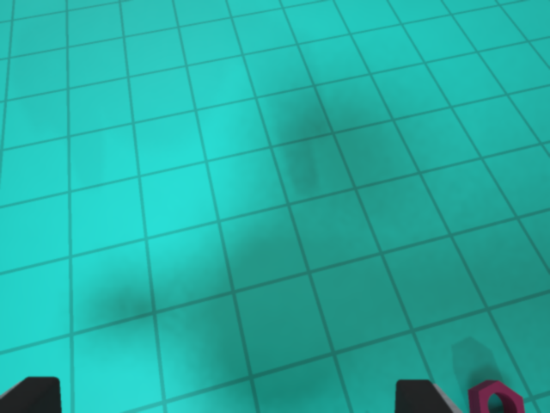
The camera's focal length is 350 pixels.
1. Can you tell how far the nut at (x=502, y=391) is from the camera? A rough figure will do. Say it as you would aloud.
Thirteen centimetres.
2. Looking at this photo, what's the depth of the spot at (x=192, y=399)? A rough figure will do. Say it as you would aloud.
Fourteen centimetres.
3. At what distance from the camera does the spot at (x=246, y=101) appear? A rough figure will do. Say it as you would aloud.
Twenty centimetres.
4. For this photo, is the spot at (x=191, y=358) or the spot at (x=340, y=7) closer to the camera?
The spot at (x=191, y=358).
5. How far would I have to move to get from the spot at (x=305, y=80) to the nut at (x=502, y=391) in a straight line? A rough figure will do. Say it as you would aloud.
Eighteen centimetres.
